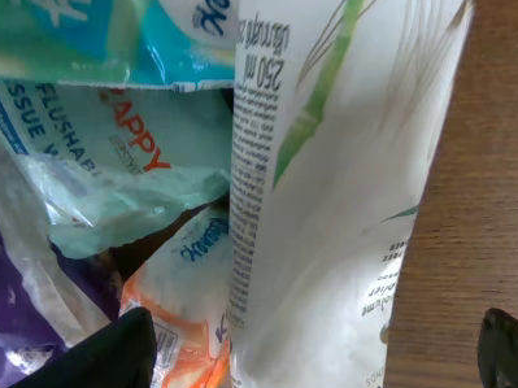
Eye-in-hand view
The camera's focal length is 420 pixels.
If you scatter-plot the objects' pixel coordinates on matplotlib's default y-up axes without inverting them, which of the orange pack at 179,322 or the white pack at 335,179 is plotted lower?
The white pack

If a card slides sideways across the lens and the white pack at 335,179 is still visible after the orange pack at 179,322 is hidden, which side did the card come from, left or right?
Left

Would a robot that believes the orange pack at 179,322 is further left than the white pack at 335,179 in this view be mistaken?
No

